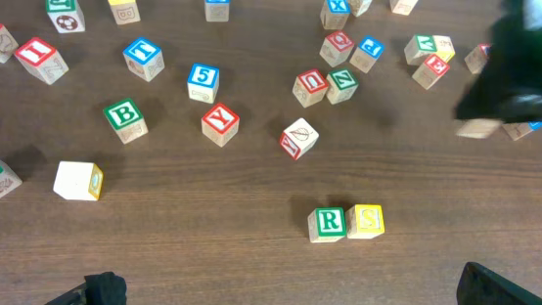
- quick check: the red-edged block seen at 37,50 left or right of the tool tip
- Looks like left.
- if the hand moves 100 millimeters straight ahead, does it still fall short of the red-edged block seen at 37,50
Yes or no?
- Yes
